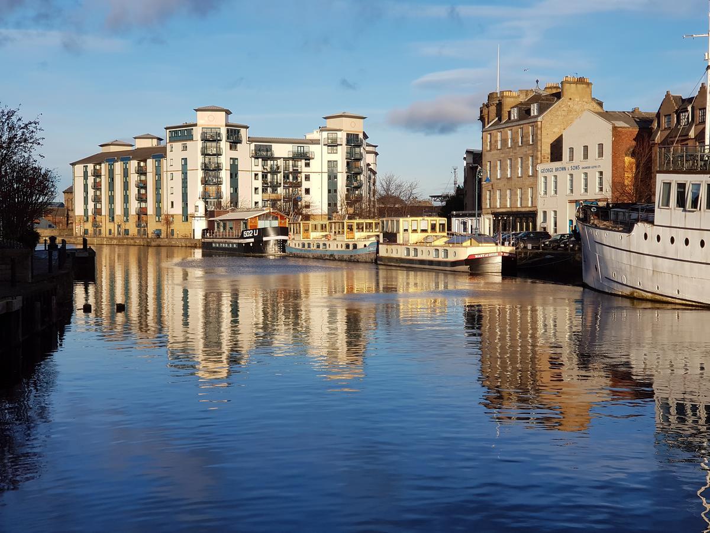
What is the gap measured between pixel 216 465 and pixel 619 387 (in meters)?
11.4

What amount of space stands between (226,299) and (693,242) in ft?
76.0

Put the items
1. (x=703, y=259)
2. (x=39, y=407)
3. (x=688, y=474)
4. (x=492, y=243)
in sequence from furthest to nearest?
(x=492, y=243) → (x=703, y=259) → (x=39, y=407) → (x=688, y=474)

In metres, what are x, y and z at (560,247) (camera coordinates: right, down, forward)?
(15.83, -1.43, 69.00)

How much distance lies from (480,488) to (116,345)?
19.1 metres

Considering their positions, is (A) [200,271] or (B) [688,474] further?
(A) [200,271]

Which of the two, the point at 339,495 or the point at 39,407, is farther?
the point at 39,407

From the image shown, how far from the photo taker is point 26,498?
13.7 metres

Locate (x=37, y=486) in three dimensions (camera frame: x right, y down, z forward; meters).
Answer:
(-5.05, 3.50, 14.26)

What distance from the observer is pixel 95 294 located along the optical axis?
5131 centimetres

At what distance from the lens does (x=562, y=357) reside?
27281 millimetres

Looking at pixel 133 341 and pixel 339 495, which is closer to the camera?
pixel 339 495

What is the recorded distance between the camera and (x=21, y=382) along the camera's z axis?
77.0ft

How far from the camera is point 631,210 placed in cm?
4841

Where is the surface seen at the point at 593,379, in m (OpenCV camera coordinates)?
(6.21, 2.94, 23.39)

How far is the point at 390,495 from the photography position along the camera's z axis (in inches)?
538

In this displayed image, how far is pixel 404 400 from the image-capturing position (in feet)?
67.4

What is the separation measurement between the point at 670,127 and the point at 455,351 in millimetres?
56078

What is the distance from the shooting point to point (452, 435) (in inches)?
679

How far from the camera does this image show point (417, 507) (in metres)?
13.2

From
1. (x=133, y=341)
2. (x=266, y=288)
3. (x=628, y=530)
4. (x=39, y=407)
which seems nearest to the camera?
(x=628, y=530)

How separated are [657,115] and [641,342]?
2132 inches

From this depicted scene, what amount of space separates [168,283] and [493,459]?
47.2 m
